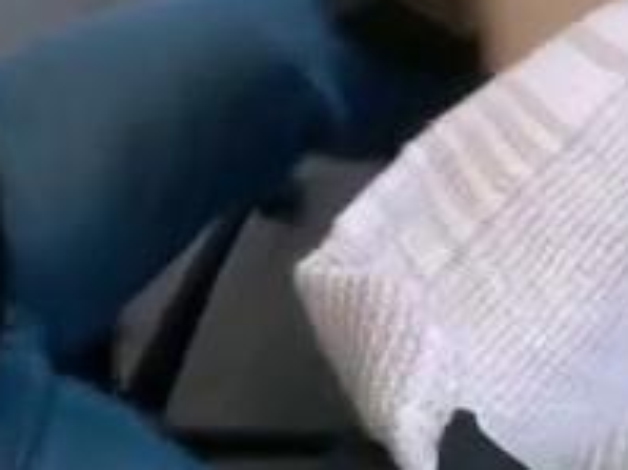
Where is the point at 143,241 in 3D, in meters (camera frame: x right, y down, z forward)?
(-0.129, 0.006, 0.775)

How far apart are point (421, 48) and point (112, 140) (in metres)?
0.473

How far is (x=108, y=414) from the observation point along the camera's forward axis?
2.346ft

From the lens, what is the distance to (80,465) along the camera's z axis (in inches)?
26.30

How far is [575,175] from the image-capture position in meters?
0.161

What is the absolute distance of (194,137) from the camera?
2.538 ft

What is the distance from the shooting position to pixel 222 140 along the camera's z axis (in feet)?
2.574

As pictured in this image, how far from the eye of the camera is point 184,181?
77.8 cm

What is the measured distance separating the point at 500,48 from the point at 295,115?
498mm

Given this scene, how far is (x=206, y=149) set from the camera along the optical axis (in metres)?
0.781

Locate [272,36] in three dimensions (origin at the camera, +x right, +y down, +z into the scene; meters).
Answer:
(-0.032, -0.152, 0.798)

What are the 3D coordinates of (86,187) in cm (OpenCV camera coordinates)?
(-16.3, -3.3, 74.0)

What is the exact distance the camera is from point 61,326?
29.53 inches

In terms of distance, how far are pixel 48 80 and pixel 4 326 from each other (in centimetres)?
18.8

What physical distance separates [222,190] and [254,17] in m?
0.136

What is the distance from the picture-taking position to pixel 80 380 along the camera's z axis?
774mm
